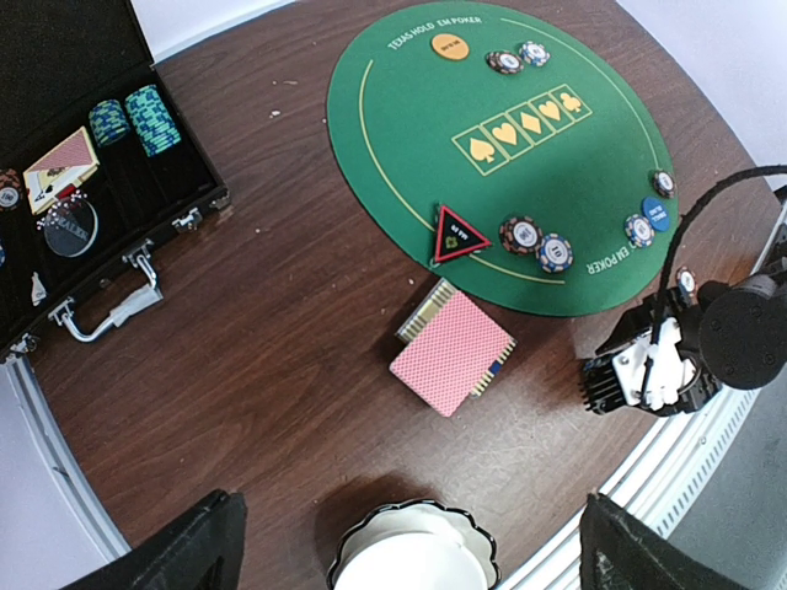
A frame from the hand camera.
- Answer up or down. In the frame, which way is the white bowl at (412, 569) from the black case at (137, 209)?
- down
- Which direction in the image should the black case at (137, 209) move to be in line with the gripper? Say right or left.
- right
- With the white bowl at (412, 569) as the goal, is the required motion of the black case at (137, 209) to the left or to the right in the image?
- right
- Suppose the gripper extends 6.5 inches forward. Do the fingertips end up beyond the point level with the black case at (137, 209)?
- no
